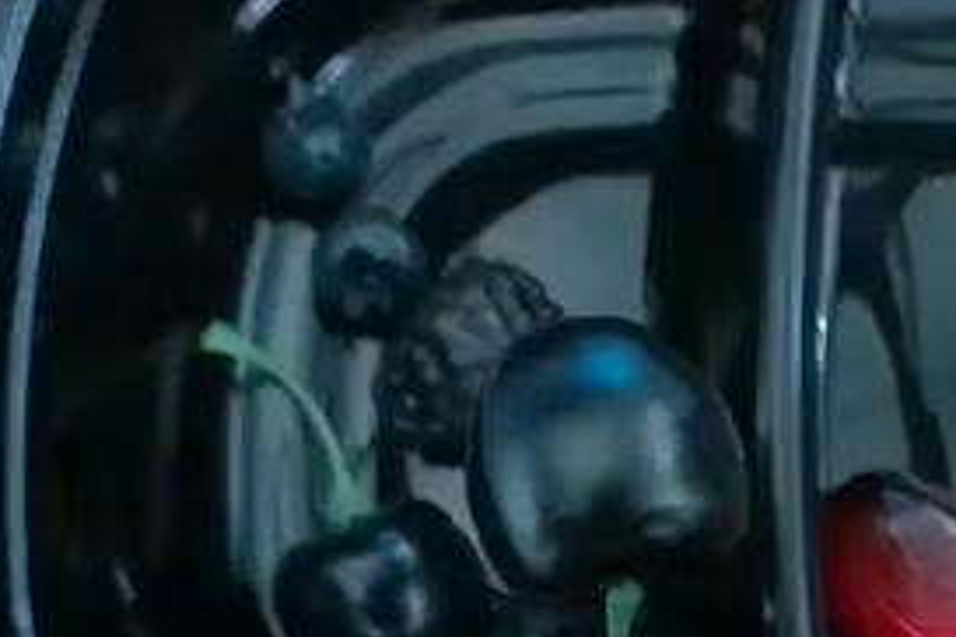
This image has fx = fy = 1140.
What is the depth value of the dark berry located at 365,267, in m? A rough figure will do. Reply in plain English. In this image, the depth of the dark berry located at 365,267 is roughly 0.15 m.
